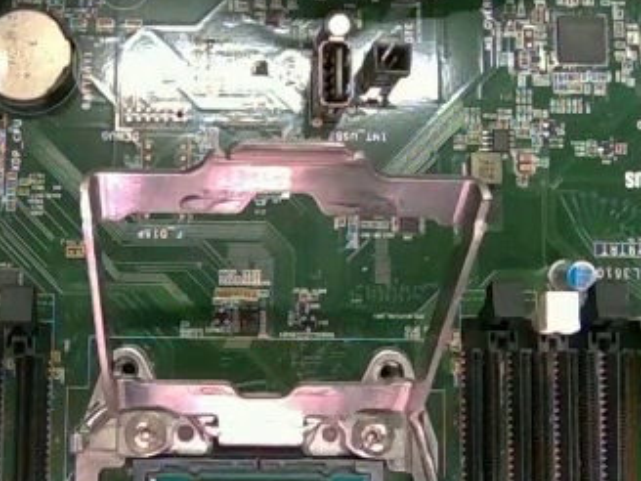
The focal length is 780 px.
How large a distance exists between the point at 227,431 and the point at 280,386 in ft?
0.050

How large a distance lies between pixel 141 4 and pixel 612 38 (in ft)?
0.347

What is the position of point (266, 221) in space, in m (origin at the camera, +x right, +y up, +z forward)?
(-0.012, 0.004, 0.168)

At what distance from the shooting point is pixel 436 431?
16.7cm

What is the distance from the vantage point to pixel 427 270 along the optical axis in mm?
172

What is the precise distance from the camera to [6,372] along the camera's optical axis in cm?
15.3

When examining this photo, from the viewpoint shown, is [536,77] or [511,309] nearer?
[511,309]

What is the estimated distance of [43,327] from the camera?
157 mm

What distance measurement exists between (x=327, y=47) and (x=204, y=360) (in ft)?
0.230

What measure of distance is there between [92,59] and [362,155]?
62 mm

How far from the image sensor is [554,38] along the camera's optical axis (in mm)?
183

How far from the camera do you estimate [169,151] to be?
0.545ft

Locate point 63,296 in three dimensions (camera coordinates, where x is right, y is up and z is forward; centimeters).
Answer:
(-5.4, -1.2, 15.9)

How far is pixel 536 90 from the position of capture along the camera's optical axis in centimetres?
18.0

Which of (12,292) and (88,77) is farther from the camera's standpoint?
(88,77)

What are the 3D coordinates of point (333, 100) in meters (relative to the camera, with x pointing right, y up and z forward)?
(0.002, 0.029, 0.163)

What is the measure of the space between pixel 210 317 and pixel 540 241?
0.074m

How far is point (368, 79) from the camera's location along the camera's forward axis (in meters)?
0.171

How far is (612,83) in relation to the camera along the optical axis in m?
0.183

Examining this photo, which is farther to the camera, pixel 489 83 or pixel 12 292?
pixel 489 83
